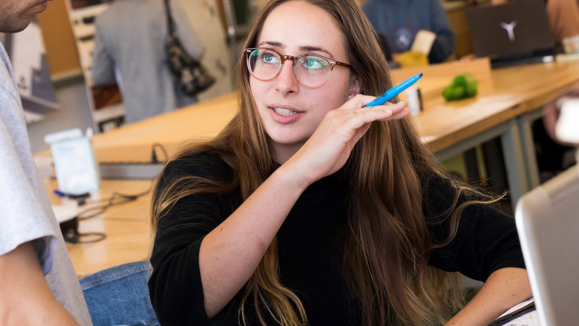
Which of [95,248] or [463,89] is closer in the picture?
[95,248]

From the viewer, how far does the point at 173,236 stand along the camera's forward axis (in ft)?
5.08

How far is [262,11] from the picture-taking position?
1.80 meters

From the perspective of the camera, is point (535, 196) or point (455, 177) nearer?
point (535, 196)

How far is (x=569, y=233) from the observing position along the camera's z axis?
801 millimetres

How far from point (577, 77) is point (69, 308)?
300 centimetres

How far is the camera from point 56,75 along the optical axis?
225 inches

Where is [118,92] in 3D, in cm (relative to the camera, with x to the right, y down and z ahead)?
(-104, -43, 594)

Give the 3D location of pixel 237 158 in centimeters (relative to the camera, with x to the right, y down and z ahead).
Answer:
(-9, -1, 174)

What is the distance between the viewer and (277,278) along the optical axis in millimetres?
1599

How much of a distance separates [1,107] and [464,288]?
1.43 m

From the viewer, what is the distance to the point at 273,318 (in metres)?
1.58

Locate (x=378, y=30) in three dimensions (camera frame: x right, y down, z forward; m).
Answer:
(0.49, -0.73, 5.34)

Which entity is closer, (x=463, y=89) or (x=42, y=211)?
(x=42, y=211)

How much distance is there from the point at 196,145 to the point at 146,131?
2.13 meters

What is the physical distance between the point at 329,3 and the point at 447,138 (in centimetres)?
137

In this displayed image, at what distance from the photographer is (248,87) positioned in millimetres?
1806

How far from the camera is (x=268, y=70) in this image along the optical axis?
1.71 meters

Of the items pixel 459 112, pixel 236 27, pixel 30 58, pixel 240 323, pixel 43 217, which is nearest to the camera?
pixel 43 217

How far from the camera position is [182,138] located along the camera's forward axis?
11.4ft

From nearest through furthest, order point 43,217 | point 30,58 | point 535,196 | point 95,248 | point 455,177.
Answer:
point 535,196 → point 43,217 → point 455,177 → point 95,248 → point 30,58

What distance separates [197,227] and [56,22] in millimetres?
4441

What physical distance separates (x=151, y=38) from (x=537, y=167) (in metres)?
2.11
